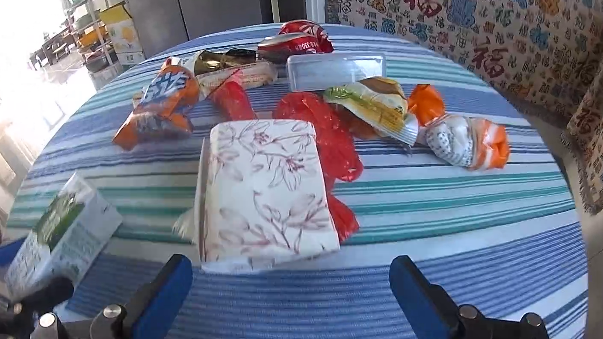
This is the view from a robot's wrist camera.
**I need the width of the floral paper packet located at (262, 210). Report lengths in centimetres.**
I'd estimate 7.1 centimetres.

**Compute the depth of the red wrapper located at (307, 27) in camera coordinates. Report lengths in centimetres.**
It's roughly 25.6 centimetres from the lens.

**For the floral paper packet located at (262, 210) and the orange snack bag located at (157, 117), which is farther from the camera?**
The farther one is the orange snack bag.

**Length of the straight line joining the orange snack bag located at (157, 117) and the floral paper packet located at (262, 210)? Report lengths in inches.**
Just about 4.8 inches.

